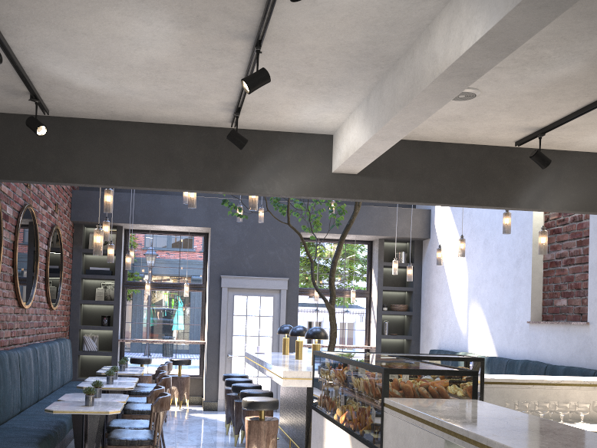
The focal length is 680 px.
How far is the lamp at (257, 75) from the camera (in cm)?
358.4
